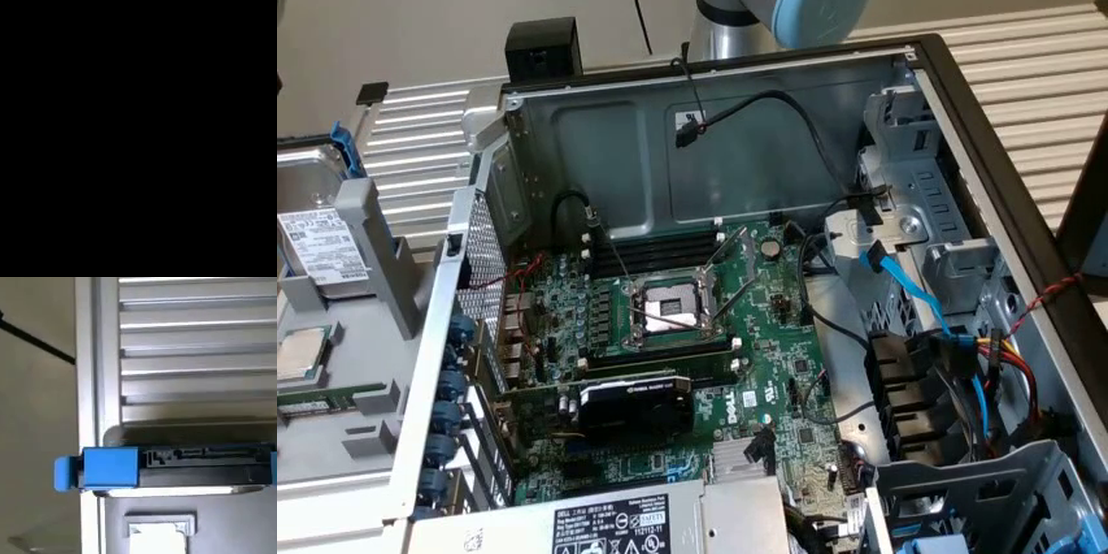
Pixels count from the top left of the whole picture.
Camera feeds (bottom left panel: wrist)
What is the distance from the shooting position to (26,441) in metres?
1.28

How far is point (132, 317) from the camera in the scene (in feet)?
1.27

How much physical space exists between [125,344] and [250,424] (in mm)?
124

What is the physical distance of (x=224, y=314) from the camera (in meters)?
0.37

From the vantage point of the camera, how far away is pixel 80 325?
1.299ft

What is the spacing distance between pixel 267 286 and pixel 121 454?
22.4cm

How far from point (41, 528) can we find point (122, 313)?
0.98 meters

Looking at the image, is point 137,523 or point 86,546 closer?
point 137,523

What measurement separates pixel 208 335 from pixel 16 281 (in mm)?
1066

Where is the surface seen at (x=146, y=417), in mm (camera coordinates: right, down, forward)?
(8, 2, 381)

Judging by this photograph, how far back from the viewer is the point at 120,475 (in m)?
0.22

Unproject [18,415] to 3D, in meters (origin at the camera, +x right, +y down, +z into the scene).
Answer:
(-0.316, 0.001, 1.295)

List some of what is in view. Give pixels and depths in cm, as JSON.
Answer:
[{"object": "disk", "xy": [190, 466], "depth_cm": 21.9}]

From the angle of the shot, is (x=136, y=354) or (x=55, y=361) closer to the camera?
(x=136, y=354)

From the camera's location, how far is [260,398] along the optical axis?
14.28 inches

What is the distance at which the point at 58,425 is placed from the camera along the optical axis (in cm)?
126.8

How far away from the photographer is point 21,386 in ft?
4.26
